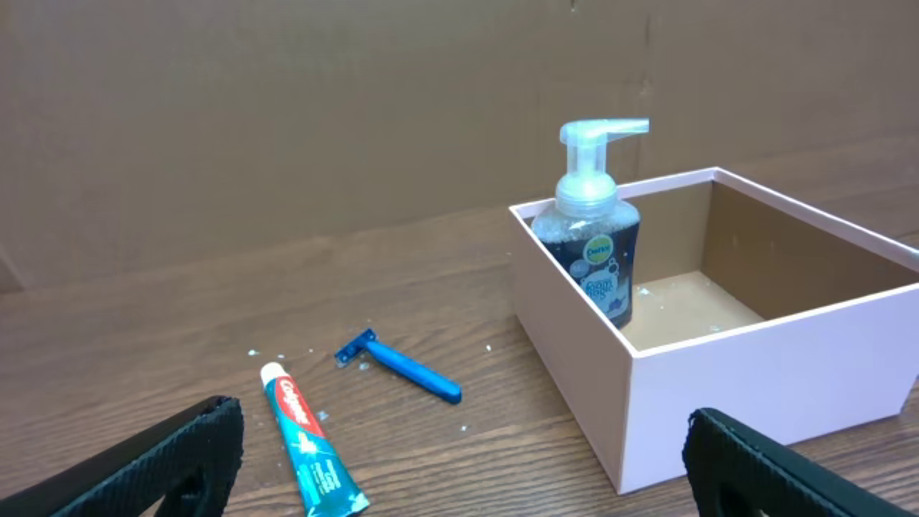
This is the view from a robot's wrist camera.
1. If fog creeps into the image from the top edge, which of the razor located at (402,365) or the pump bottle located at (592,229) is swallowed first?
(A) the razor
(B) the pump bottle
(B)
2. On which side should I place a label so it stays clear of the container located at (760,358), right or left?
(A) left
(B) right
(A)
3. Suppose the pump bottle located at (592,229) and the razor located at (402,365) swapped spots. In the image, which side of the razor located at (402,365) would the pump bottle located at (592,229) then be on: right or left?
(A) left
(B) right
(A)
4. A person faces the camera. To push the pump bottle located at (592,229) toward the razor located at (402,365), which way should they slide it, their left or right?
(A) right
(B) left
(A)
